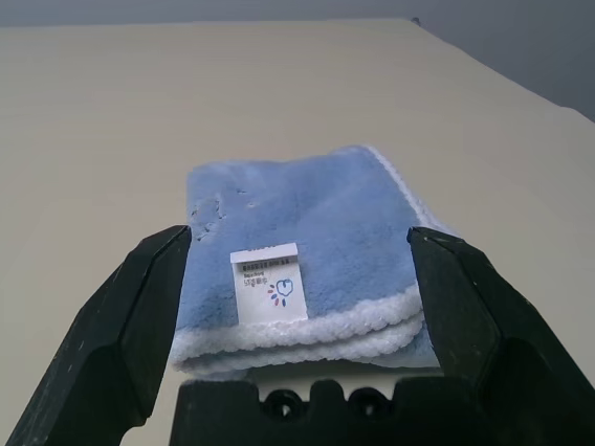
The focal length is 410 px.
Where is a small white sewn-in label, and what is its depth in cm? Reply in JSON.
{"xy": [267, 277], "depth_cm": 15.2}
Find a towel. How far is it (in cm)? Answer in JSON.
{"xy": [342, 204], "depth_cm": 17.3}
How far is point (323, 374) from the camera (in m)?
0.161
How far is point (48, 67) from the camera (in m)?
0.572
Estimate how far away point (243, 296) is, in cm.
15.1
